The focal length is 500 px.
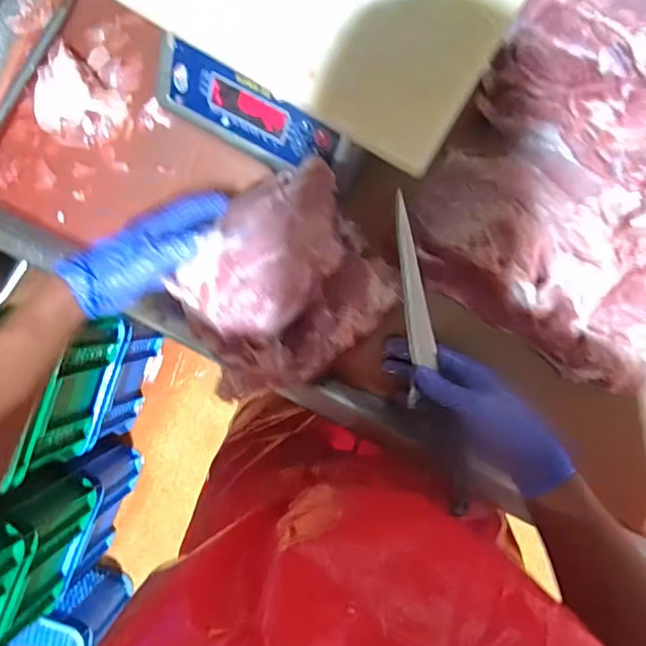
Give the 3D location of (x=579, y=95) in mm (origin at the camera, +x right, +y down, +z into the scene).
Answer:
(219, -194, 424)

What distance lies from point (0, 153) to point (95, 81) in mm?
139

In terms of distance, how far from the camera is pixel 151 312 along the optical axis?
53.0cm

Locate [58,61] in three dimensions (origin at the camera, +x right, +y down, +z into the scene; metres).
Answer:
(-0.285, -0.281, 0.533)

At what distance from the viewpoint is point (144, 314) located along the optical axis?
530mm

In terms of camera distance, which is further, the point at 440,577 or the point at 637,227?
the point at 637,227

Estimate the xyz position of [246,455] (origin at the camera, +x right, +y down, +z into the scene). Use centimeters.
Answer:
(-9.4, 16.1, 60.5)

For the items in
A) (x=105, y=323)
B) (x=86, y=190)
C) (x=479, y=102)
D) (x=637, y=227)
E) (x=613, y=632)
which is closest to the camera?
(x=613, y=632)

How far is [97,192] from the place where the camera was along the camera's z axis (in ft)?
1.814

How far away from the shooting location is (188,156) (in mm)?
541

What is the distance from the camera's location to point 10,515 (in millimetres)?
994

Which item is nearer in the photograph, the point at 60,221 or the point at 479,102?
the point at 479,102

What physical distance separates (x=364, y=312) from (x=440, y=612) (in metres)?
0.285

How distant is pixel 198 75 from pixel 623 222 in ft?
1.381

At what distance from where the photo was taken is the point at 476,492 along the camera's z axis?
491mm

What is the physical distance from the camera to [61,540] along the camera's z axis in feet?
3.605

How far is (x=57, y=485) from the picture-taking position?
109.2 centimetres

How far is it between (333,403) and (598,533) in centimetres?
26.4

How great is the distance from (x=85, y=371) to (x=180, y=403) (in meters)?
0.362

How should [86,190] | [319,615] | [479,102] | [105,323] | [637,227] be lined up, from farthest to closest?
[105,323] > [86,190] > [479,102] > [637,227] > [319,615]

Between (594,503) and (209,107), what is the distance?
19.71 inches

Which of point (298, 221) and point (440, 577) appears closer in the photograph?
point (440, 577)

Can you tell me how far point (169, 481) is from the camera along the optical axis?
4.559ft
